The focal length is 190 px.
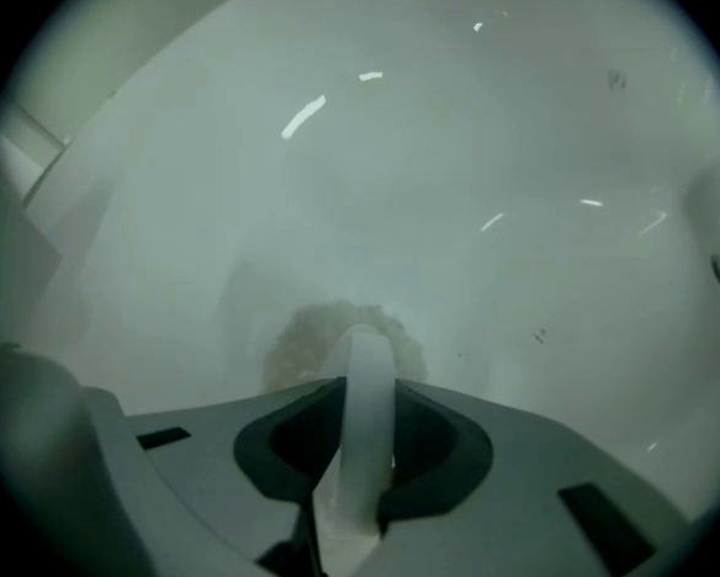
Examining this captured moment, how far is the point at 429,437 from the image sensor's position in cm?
6.1

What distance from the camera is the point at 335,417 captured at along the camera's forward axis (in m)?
0.090

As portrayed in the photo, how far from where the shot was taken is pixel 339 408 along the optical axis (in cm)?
9.4

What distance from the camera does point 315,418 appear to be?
7.2 cm

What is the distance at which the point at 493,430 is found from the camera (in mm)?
43

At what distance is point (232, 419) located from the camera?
0.164 feet

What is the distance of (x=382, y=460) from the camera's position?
0.261 feet

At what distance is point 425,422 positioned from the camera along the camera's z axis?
0.215 ft

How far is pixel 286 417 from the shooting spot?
57 millimetres
